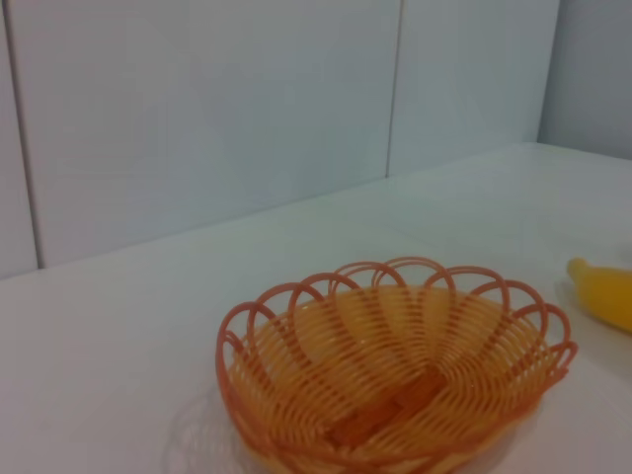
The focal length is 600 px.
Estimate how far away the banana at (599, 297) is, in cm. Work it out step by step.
Physical size ~ 3.3 cm
Opposite edges: (595, 317), (607, 268)
Apparent size = sqrt((607 - 595)**2 + (317 - 268)**2) = 50 px
Depth = focal length * physical size / apparent size = 600 * 3.3 / 50 = 39.6 cm
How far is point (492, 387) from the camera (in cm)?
29.4
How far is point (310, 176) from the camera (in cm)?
59.0
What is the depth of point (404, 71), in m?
0.646
